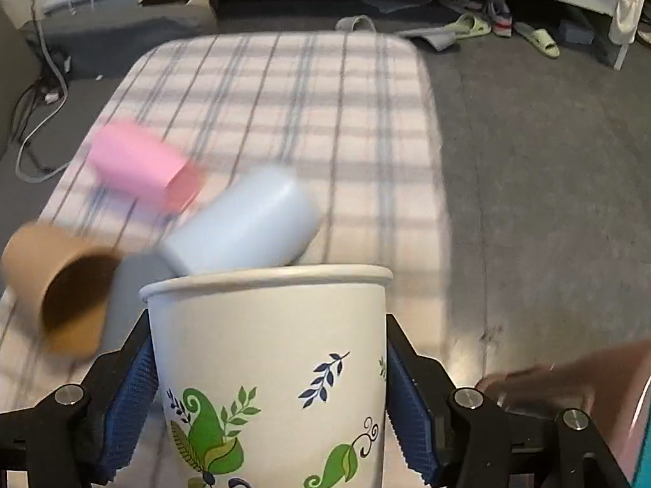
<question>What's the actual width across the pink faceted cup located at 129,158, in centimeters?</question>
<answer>5.6 cm.</answer>
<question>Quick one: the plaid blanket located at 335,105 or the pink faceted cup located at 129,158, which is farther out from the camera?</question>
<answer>The plaid blanket.</answer>
